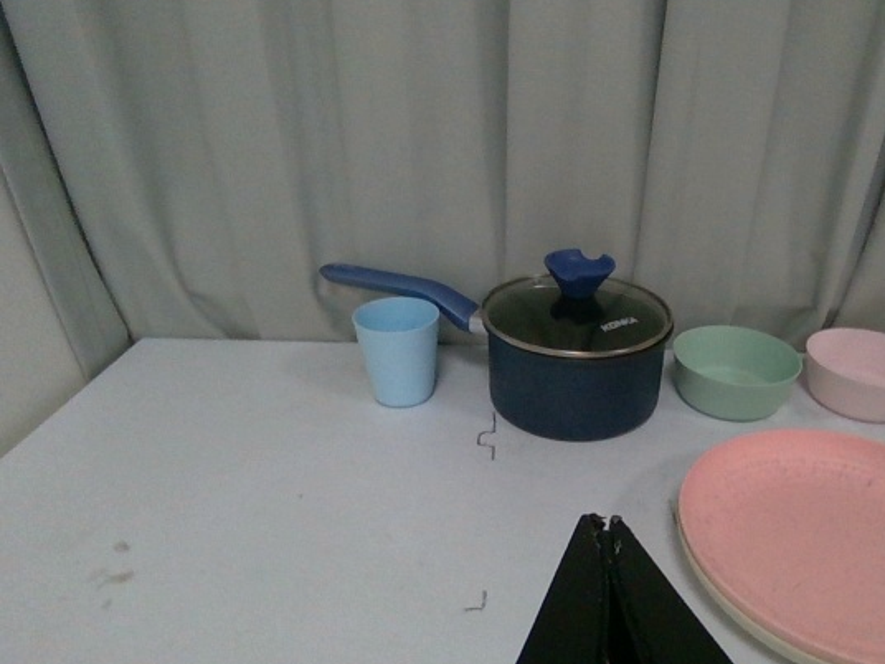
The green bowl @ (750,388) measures 4.5 inches across.
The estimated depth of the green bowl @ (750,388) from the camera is 22.4 inches.
